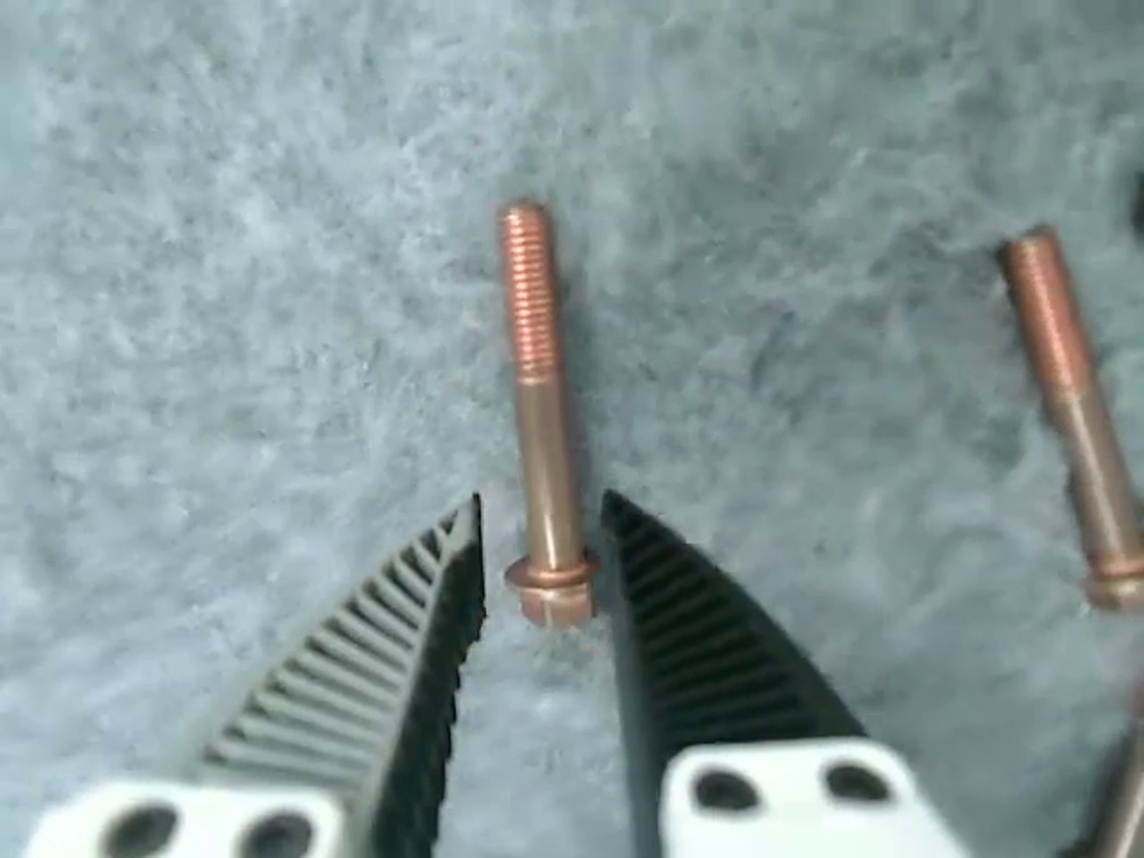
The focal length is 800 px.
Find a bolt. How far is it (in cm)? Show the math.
Position in the image: (542, 412)
Edges: (541, 206), (550, 624)
Size in pixels = √((550 - 541)² + (624 - 206)²) = 418 px
True size ≈ 7.0 cm
Depth = focal length × true size / size in pixels = 800 × 7.0 / 418 = 13.4 cm
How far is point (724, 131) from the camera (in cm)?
13.3
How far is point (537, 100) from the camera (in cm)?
13.3
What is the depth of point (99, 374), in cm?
14.6
